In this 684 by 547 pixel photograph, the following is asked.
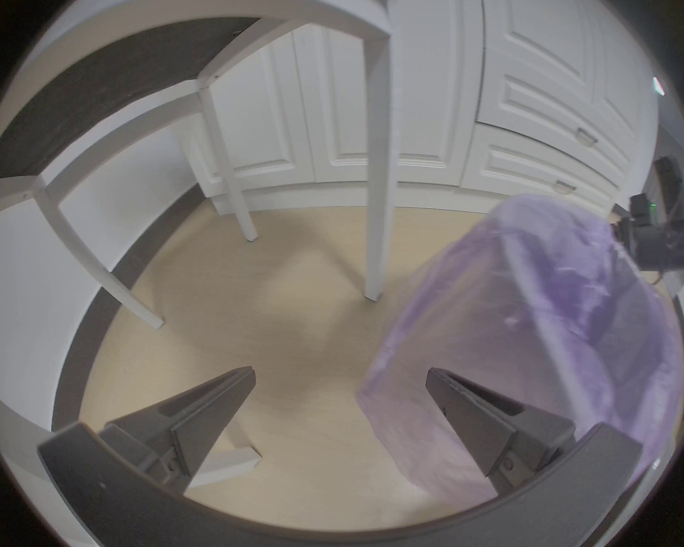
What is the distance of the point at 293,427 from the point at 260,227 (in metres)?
0.502

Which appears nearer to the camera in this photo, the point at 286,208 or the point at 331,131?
the point at 331,131

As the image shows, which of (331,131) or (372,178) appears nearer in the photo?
(372,178)

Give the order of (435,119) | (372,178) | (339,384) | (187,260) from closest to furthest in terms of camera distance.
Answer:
(372,178), (339,384), (435,119), (187,260)

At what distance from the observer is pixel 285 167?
47.0 centimetres

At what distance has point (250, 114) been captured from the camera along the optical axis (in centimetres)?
35.6

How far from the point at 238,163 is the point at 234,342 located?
481mm

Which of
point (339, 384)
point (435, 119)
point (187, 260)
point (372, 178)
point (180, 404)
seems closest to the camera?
point (180, 404)

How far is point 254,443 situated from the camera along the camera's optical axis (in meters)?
0.197

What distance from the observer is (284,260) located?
0.428 m

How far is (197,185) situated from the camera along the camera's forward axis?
2.244 ft

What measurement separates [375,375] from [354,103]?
53.4 centimetres

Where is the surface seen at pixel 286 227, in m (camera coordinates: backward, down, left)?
(-0.518, -0.132, 0.157)

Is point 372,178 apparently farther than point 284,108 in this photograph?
No

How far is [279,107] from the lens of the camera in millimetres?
348

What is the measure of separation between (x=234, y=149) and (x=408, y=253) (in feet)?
1.766

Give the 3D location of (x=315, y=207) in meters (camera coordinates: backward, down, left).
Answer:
(-0.573, -0.206, 0.084)

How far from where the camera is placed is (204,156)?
43.5cm

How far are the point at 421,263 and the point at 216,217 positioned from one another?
69.2cm

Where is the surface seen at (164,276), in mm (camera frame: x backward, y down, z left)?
(-434, 5, 528)

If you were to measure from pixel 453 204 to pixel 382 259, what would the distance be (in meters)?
0.416

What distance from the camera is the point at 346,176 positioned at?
48.0 cm

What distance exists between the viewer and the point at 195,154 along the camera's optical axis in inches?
16.75
